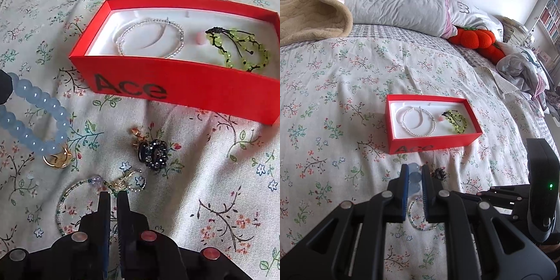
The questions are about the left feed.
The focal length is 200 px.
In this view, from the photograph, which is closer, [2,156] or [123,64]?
[123,64]

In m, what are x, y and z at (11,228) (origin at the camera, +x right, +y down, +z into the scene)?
(-0.126, 0.089, 0.156)

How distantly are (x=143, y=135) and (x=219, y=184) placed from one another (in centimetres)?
7.7

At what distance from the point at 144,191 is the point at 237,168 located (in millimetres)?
76

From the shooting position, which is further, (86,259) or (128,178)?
(128,178)

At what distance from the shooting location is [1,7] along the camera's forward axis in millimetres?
412

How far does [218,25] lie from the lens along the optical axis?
0.154 meters

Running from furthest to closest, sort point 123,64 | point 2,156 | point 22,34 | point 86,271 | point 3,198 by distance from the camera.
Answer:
point 22,34
point 2,156
point 3,198
point 123,64
point 86,271

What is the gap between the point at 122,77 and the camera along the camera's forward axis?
16.2 centimetres

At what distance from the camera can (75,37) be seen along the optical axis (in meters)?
0.236

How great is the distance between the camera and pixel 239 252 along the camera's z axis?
0.386 ft

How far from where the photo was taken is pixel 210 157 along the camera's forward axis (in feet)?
0.487

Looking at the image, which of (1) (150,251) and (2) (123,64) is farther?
(2) (123,64)

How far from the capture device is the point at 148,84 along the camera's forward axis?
0.533 feet

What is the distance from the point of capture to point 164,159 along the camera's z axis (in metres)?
0.151

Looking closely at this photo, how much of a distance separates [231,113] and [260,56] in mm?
57

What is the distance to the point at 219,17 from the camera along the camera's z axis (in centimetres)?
15.4

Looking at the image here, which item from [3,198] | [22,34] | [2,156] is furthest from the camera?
[22,34]

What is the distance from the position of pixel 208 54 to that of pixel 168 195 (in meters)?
0.115

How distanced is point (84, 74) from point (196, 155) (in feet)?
0.393

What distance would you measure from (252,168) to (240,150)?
1.9cm

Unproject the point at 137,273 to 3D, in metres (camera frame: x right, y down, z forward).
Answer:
(0.001, 0.050, 0.064)

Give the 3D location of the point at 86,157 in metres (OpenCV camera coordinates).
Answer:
(-0.048, 0.016, 0.177)
